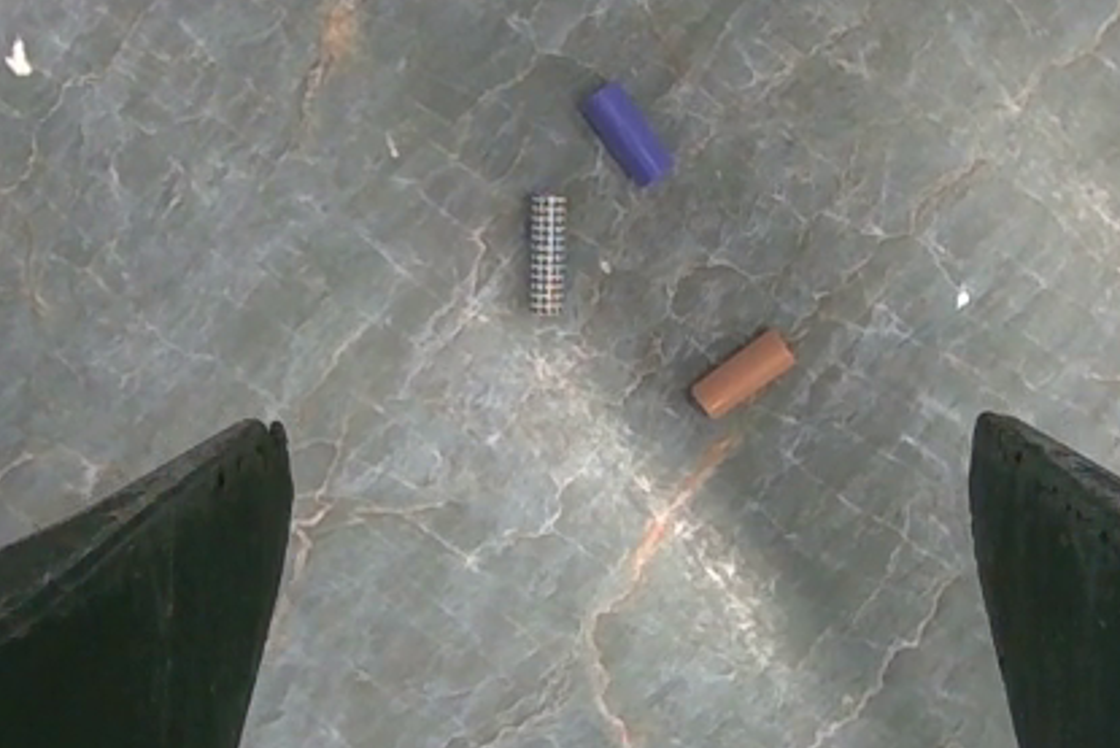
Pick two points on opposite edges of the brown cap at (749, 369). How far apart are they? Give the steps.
True size ≈ 3.0 cm
Endpoints: (702, 406), (784, 344)
Size in pixels = √((784 - 702)² + (406 - 344)²) = 103 px
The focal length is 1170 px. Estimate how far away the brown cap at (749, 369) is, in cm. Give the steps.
Distance from the camera = focal length · true size / size in pixels = 1170 · 3.0 / 103 = 34.1 cm
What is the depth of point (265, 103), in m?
0.344
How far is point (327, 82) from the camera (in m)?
0.343
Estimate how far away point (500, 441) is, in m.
0.355
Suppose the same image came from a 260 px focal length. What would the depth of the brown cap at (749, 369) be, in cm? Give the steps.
Distance from the camera = focal length · true size / size in pixels = 260 · 3.0 / 103 = 7.6 cm
